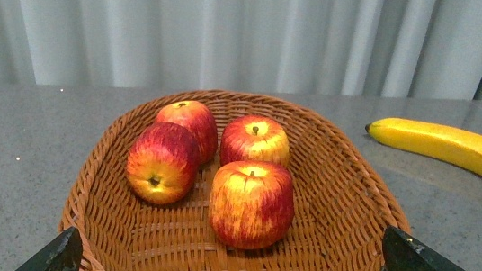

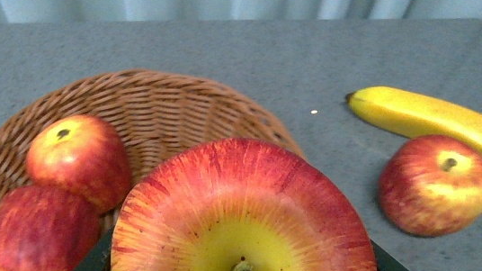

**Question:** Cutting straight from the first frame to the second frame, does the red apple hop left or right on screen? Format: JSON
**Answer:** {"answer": "left"}

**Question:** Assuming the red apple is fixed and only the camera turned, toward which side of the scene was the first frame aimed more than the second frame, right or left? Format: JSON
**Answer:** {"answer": "left"}

